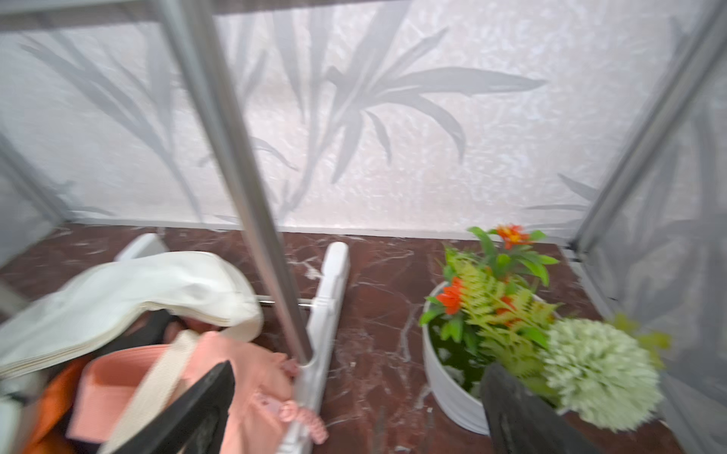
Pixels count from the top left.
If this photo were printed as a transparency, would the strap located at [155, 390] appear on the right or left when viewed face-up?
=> left
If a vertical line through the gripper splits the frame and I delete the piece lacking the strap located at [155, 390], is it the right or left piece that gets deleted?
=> right
